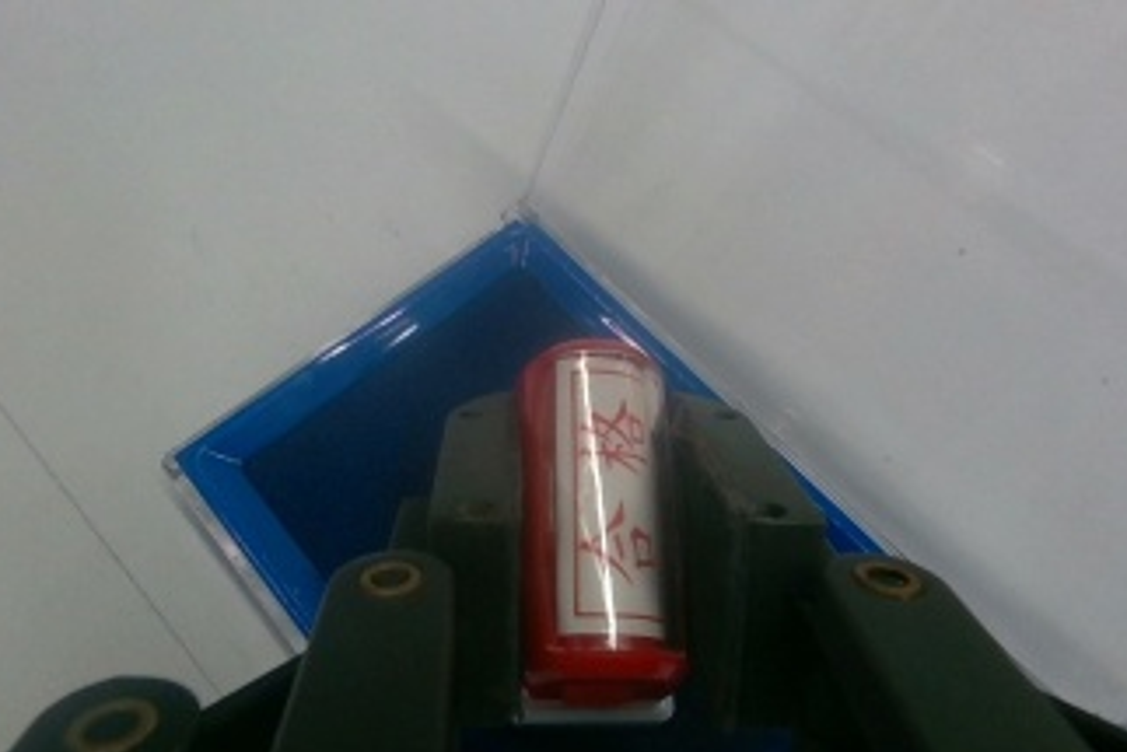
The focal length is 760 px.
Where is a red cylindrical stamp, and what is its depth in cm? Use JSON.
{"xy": [603, 655], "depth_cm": 7.8}
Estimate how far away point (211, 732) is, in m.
0.062
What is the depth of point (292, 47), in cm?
20.0
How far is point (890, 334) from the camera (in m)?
0.166
